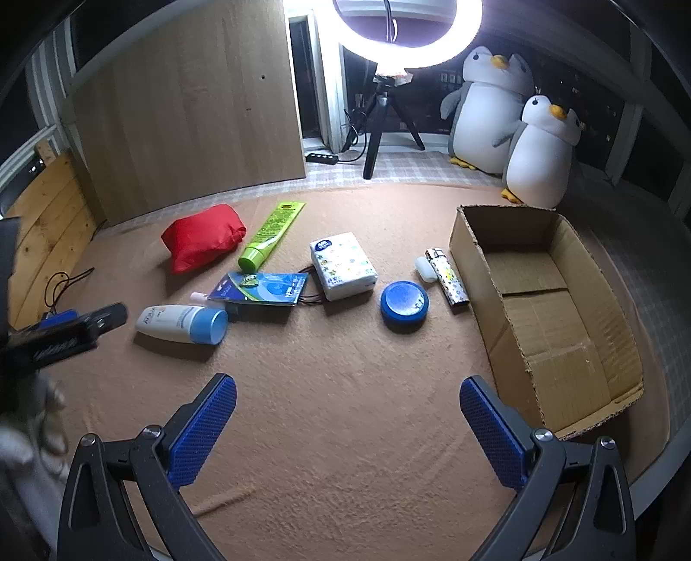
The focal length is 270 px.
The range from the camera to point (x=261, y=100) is 0.35 m.
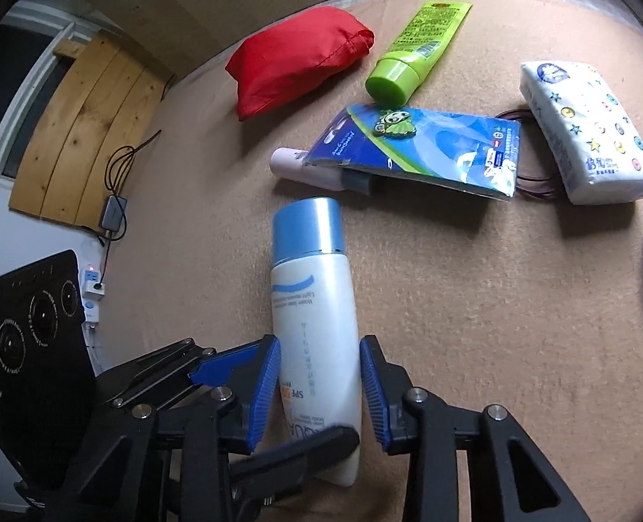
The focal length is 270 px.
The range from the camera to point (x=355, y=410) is 0.11 m.
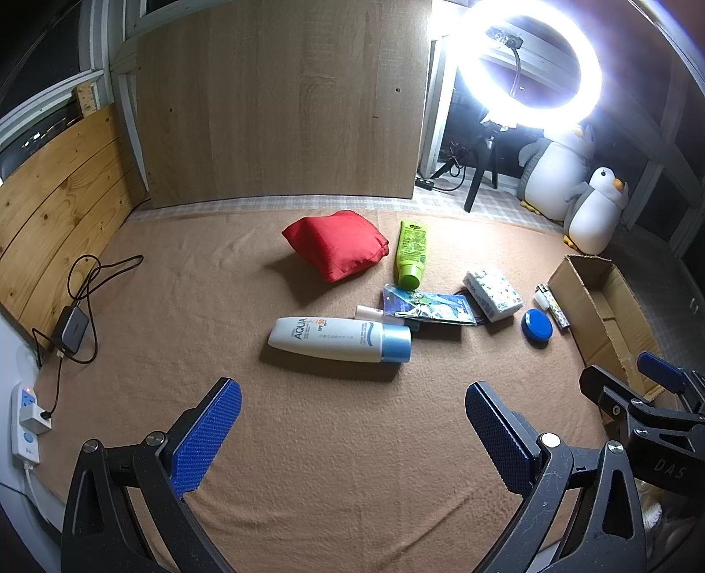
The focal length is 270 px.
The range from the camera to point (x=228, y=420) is 0.09 m.
